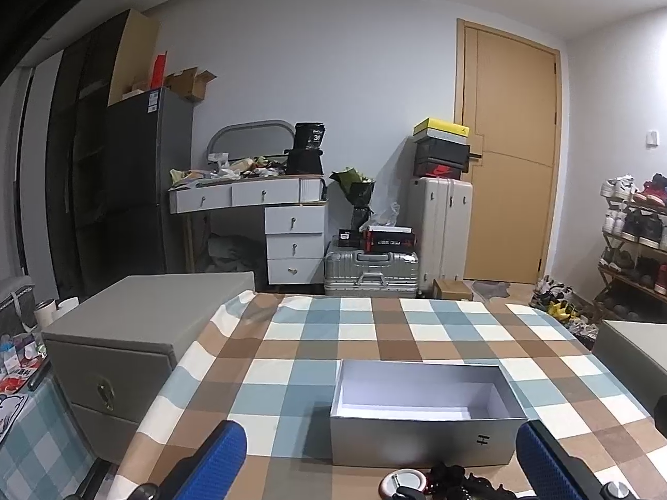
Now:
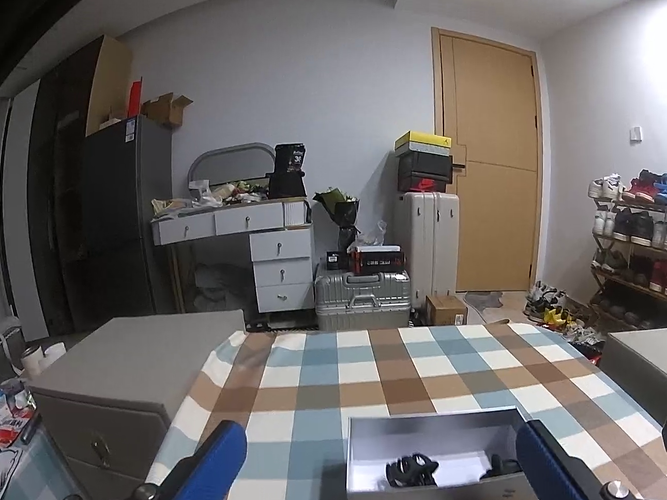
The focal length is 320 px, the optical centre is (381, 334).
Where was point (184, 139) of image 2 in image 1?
[205, 112]
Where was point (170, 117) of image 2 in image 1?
[193, 90]
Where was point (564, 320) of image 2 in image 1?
[568, 314]
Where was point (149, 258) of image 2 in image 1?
[164, 226]
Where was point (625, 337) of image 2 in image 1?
[621, 326]
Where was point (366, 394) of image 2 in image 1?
[362, 350]
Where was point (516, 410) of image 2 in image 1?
[499, 370]
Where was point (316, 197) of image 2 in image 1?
[332, 176]
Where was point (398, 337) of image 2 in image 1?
[399, 306]
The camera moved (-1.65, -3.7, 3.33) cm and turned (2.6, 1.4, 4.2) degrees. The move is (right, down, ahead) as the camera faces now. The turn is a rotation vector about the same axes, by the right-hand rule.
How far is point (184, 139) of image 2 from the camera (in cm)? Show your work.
Match in image 1: (205, 112)
Lens distortion: too large to triangulate
Estimated depth ≈ 159.7 cm
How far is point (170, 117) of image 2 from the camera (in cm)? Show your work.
Match in image 1: (193, 90)
Lens distortion: too large to triangulate
Estimated depth ≈ 139.0 cm
